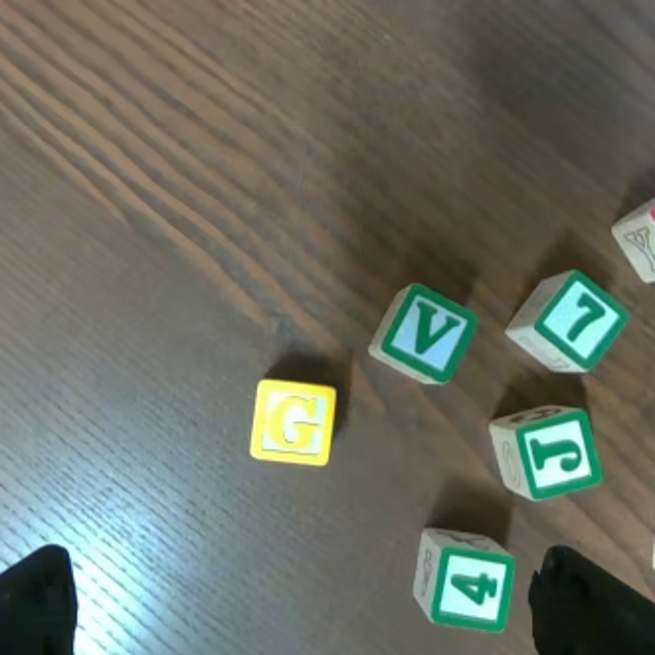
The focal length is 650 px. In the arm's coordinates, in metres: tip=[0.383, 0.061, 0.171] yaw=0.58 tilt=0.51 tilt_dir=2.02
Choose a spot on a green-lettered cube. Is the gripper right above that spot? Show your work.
Green-lettered cube: pixel (464, 574)
Where the gripper would land: (267, 466)
Error right in the picture ≈ 0.076 m
Error up in the picture ≈ -0.040 m
Picture right, in the arm's axes = (cos(yaw), sin(yaw)) = (cos(0.58), sin(0.58)) = (0.836, 0.548)
Picture up, in the arm's axes = (-sin(yaw), cos(yaw)) = (-0.548, 0.836)
Move = error right * picture right + error up * picture up = 0.076 * (0.836, 0.548) + (-0.040) * (-0.548, 0.836) = (0.085, 0.008) m
Goal = tip + move = (0.383, 0.061) + (0.085, 0.008) = (0.468, 0.069) m
Distance to move = sqrt(0.085^2 + 0.008^2) = 0.085 m
Lined up (within 0.02 m)? 0.085 >= 0.02, so no
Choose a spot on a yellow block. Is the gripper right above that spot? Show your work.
Yellow block: pixel (291, 426)
Where the gripper would land: (267, 466)
Error right in the picture ≈ 0.009 m
Error up in the picture ≈ 0.016 m
Picture right, in the arm's axes = (cos(yaw), sin(yaw)) = (cos(0.58), sin(0.58)) = (0.836, 0.548)
Picture up, in the arm's axes = (-sin(yaw), cos(yaw)) = (-0.548, 0.836)
Move = error right * picture right + error up * picture up = 0.009 * (0.836, 0.548) + 0.016 * (-0.548, 0.836) = (-0.001, 0.018) m
Goal = tip + move = (0.383, 0.061) + (-0.001, 0.018) = (0.382, 0.079) m
Distance to move = sqrt((-0.001)^2 + 0.018^2) = 0.018 m
Lined up (within 0.02 m)? 0.018 < 0.02, so yes
